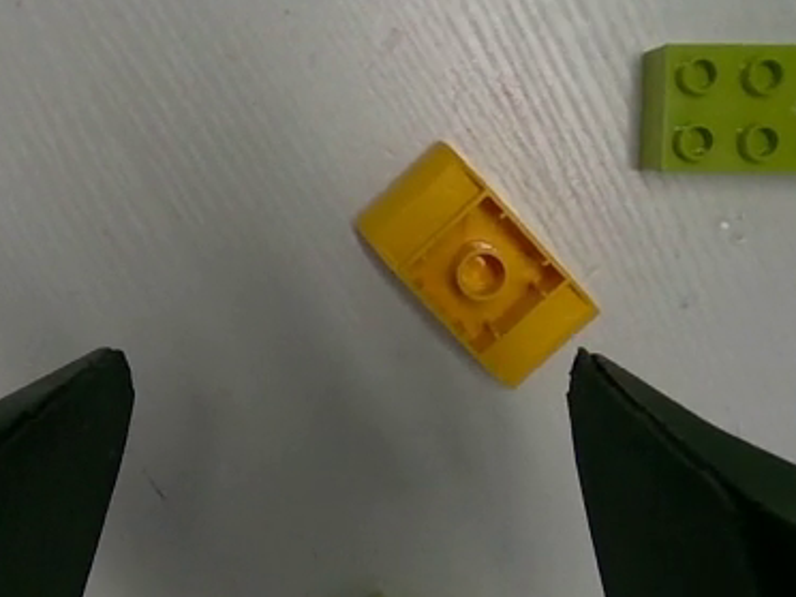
Is the orange brick rightward of where the gripper currently is? True or false?
true
What's the horizontal offset of the green plate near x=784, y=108 from the tool tip in this view?
right 10.4 cm
Distance from the jaw tips to the green plate along the approach axis?
8.1 cm
How far must the end effector move forward until its tips are level with the orange brick?
5.6 cm
